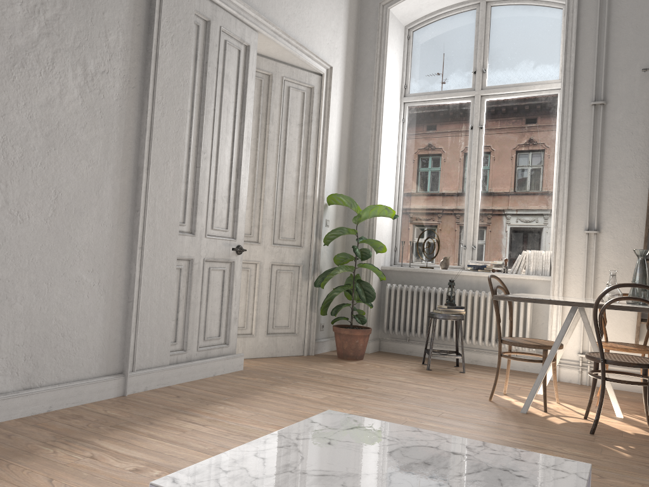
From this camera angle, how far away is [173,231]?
3.92 meters

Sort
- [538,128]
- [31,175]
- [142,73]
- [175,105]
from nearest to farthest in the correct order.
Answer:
[31,175], [142,73], [175,105], [538,128]

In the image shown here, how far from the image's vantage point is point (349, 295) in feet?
19.2

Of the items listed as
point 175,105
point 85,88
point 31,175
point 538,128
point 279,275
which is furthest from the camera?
point 538,128

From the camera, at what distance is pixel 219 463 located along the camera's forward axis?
1409 millimetres

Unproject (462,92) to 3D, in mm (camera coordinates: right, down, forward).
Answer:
(1509, -1708, 6153)

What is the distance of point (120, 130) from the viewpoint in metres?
3.48

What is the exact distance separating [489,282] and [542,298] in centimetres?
54

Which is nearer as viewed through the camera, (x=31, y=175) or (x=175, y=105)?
(x=31, y=175)

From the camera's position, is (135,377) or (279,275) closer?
(135,377)

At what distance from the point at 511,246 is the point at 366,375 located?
221 centimetres

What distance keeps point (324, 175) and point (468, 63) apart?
6.93 feet

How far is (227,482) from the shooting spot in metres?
1.29

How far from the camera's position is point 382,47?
613cm

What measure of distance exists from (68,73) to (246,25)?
1.85 metres

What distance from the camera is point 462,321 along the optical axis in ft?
18.5

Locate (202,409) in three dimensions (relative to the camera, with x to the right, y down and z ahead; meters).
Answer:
(-0.73, 0.96, 3.35)

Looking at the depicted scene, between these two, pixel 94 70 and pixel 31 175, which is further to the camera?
pixel 94 70

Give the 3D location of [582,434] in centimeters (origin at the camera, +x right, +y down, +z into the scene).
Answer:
(154, 111, 335)

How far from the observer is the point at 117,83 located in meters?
3.45

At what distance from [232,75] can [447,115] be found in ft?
9.07

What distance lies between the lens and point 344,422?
1.86 m

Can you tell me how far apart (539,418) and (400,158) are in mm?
3573
